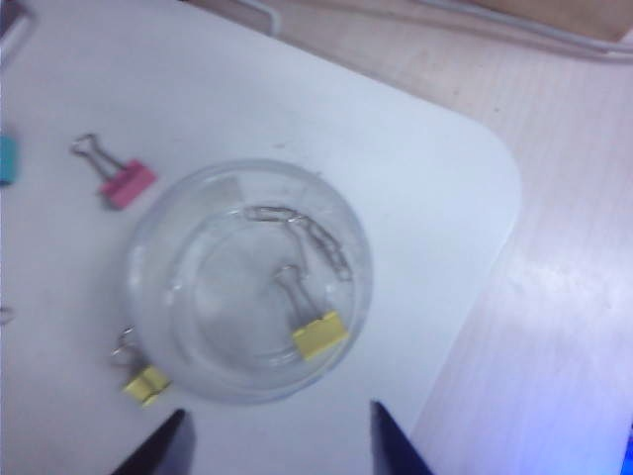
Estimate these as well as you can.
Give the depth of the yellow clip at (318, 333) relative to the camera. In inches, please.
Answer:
9 inches from the camera.
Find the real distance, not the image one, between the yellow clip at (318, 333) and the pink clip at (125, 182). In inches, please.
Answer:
My estimate is 5 inches.
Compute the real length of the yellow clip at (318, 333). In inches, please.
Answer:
Roughly 1 inch.
